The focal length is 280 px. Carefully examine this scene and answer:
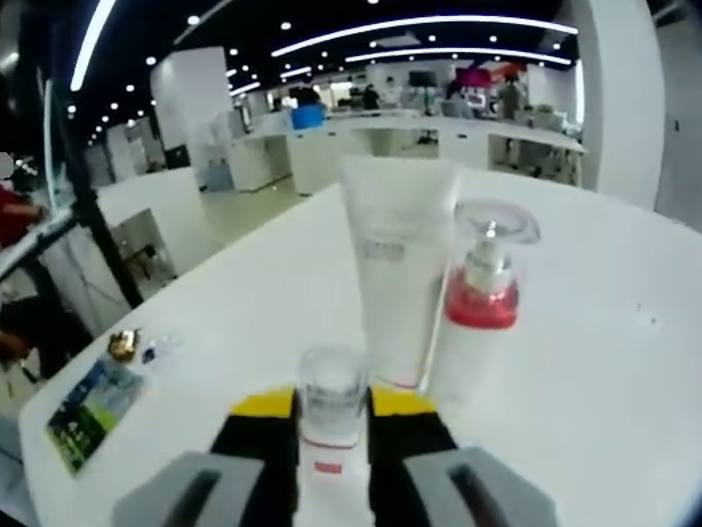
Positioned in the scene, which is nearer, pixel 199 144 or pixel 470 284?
pixel 470 284

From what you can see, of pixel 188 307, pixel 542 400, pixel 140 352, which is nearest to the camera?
pixel 542 400

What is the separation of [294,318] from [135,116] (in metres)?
5.78

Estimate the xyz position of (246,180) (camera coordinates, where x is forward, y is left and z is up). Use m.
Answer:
(3.427, 1.383, 1.109)

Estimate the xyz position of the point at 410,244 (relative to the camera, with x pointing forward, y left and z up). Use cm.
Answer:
(13.3, -2.9, 0.9)

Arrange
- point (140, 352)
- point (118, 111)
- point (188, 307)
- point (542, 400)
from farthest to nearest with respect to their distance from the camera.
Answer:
point (118, 111) → point (188, 307) → point (140, 352) → point (542, 400)

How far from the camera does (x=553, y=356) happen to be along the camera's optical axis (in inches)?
8.55

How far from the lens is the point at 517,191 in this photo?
0.60 metres

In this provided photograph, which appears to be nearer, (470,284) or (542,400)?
(470,284)

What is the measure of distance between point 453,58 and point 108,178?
729.3 centimetres

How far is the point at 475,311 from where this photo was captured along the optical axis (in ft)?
0.39

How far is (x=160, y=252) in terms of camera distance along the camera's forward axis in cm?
164.7

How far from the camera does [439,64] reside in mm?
4726

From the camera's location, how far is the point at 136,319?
326mm

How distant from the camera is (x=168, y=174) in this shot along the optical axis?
62.02 inches

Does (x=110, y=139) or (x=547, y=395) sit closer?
(x=547, y=395)

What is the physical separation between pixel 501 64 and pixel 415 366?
6.68 meters

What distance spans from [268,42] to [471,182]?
5.49 metres

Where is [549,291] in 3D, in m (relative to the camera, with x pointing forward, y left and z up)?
(0.297, -0.259, -0.036)

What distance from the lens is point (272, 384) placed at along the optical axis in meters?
0.24

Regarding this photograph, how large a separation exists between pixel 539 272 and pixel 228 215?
3.07 metres

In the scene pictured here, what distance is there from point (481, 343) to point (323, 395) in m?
0.08

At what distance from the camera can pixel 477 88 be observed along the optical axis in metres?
3.55
